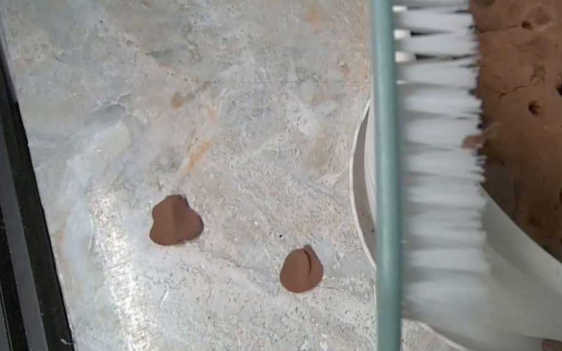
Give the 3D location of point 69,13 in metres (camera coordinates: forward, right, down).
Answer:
(0.309, -0.133, -0.100)

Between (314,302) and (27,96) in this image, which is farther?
(27,96)

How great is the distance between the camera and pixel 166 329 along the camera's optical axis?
10.52 inches

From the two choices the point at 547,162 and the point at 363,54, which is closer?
the point at 547,162

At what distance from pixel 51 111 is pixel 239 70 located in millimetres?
118

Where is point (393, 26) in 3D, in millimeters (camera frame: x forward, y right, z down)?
(82, 23, -29)

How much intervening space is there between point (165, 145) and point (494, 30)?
0.683ft

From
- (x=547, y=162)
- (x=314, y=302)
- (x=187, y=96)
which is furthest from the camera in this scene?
(x=187, y=96)

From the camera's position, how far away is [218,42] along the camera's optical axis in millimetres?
295

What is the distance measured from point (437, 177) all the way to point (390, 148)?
0.011 metres

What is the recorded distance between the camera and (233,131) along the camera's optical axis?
0.929ft

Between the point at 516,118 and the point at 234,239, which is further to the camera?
the point at 234,239

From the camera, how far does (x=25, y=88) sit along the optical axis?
30.4cm

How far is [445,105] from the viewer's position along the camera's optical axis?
0.260 feet

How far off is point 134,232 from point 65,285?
0.150 ft

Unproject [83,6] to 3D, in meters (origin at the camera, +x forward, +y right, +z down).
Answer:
(0.309, -0.125, -0.105)

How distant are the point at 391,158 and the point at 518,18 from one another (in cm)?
12.3

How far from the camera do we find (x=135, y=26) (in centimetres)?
30.3

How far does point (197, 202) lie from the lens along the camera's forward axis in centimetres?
27.8

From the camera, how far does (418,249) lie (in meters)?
0.076

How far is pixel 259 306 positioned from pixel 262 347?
0.073ft

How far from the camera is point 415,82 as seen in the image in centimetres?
8.0

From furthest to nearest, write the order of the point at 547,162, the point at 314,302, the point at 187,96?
the point at 187,96 → the point at 314,302 → the point at 547,162
